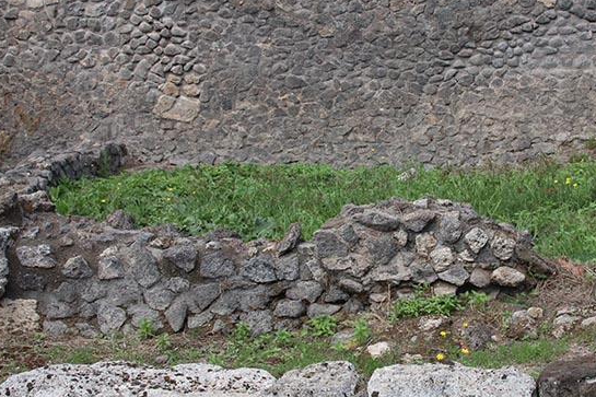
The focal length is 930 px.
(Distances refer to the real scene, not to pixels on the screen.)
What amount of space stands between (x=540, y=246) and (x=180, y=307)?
250cm

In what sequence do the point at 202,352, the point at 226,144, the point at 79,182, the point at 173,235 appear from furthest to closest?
the point at 226,144 → the point at 79,182 → the point at 173,235 → the point at 202,352

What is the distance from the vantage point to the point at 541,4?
431 inches

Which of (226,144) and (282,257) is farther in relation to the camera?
(226,144)

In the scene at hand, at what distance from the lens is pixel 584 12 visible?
10.8 m

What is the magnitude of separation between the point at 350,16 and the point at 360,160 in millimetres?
1778

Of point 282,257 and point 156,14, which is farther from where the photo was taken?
point 156,14

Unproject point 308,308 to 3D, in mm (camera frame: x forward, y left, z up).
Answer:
(5553, -68, -656)

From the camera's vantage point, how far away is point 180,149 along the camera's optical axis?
39.4 ft

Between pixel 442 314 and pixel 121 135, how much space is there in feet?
25.5

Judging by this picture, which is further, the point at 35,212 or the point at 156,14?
the point at 156,14

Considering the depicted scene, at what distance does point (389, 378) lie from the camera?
3.45 metres

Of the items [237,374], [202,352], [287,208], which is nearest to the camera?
[237,374]

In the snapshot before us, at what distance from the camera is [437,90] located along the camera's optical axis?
1134cm

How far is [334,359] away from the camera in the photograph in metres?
4.85

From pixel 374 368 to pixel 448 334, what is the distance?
1.94 ft

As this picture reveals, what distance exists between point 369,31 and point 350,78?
0.62 meters

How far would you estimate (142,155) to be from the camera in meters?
12.1

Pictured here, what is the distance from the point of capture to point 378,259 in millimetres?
5447

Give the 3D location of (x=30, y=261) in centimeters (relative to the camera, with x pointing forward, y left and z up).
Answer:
(575, 159, -38)

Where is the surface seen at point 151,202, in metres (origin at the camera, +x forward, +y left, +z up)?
(8.60, 1.32, -0.04)

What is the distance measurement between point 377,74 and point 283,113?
128 centimetres

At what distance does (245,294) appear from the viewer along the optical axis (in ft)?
18.4
